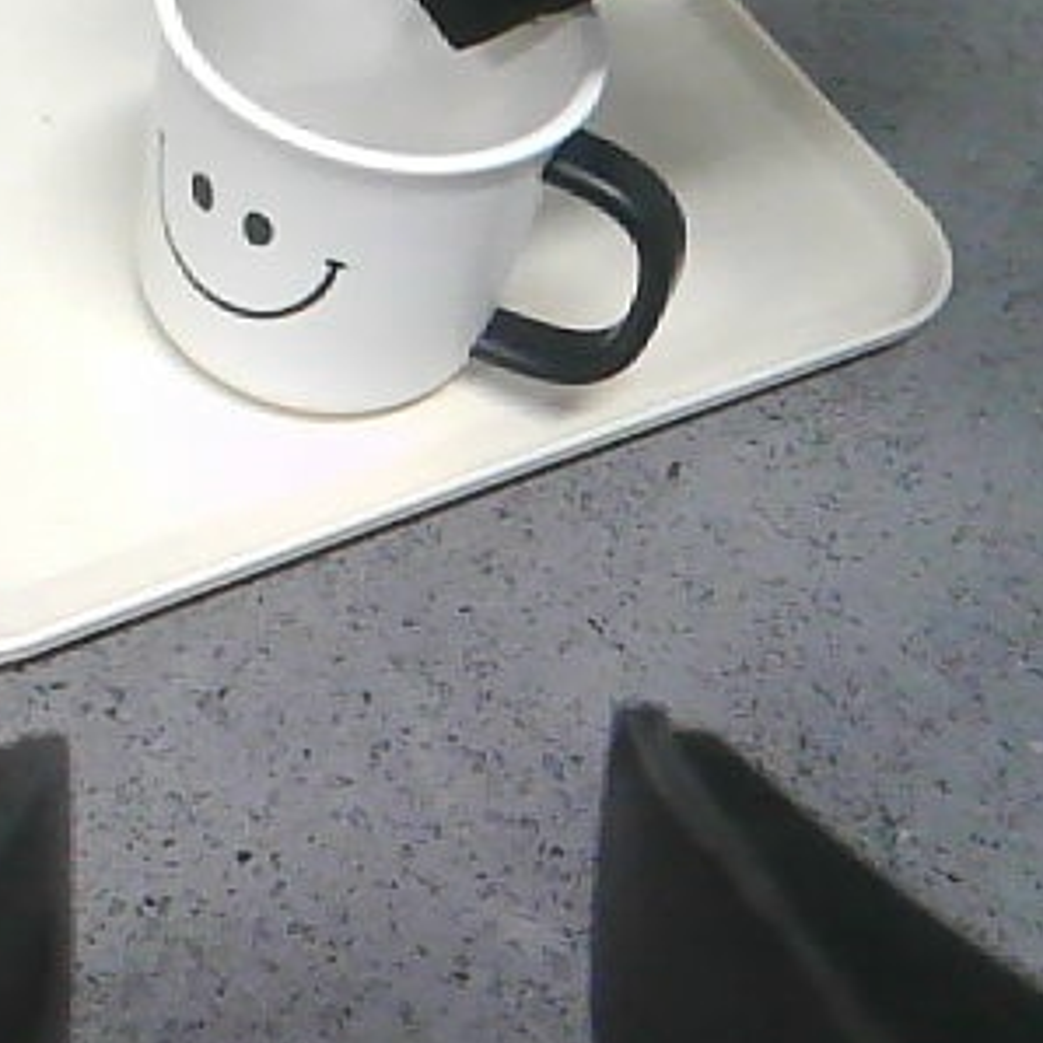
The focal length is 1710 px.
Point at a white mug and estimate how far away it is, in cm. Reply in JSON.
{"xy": [355, 173], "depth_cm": 32.1}
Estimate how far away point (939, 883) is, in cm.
35.7
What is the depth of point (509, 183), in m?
0.34
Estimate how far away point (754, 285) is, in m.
0.45
